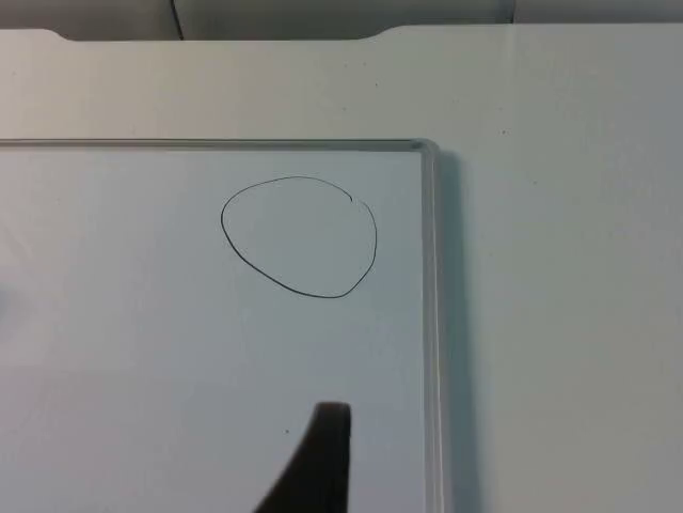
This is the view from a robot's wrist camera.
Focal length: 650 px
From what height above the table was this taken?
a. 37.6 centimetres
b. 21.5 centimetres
a.
